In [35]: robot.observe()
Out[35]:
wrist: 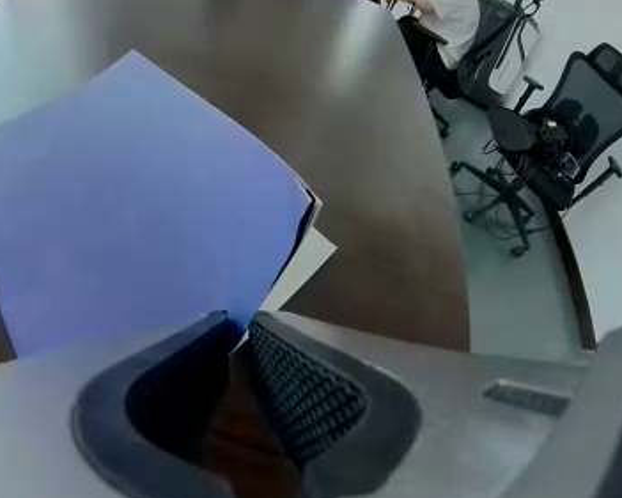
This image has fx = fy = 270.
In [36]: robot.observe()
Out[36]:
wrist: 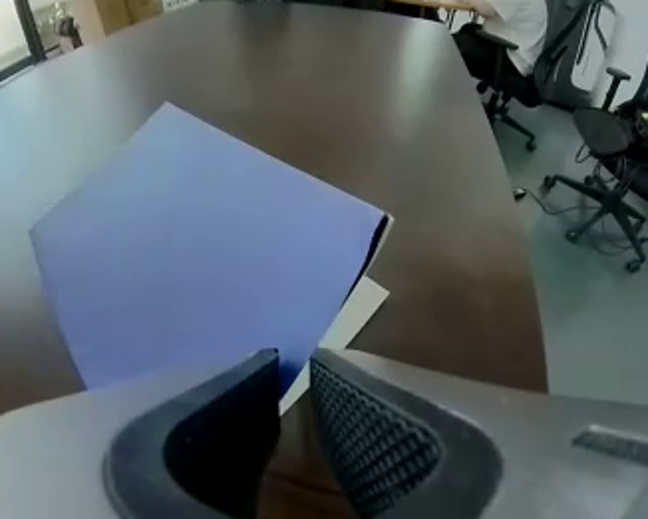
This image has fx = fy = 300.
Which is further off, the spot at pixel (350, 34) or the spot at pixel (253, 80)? Comparing the spot at pixel (253, 80) and the spot at pixel (350, 34), the more distant object is the spot at pixel (350, 34).
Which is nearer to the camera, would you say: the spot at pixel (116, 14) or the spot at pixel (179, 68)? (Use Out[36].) Of the spot at pixel (116, 14) and the spot at pixel (179, 68), the camera is closer to the spot at pixel (179, 68).
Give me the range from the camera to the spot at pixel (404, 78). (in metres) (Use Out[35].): Along the camera's viewing axis, the spot at pixel (404, 78) is 0.34 m out.
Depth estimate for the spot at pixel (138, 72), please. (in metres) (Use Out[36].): In camera coordinates, the spot at pixel (138, 72) has a depth of 0.36 m.
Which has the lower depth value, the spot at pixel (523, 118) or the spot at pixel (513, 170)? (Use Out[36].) Between the spot at pixel (523, 118) and the spot at pixel (513, 170), the lens is nearest to the spot at pixel (513, 170).
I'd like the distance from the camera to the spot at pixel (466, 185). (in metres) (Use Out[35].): Along the camera's viewing axis, the spot at pixel (466, 185) is 1.79 m out.
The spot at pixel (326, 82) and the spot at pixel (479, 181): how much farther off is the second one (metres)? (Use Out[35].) The depth gap between the spot at pixel (326, 82) and the farther spot at pixel (479, 181) is 1.60 m.
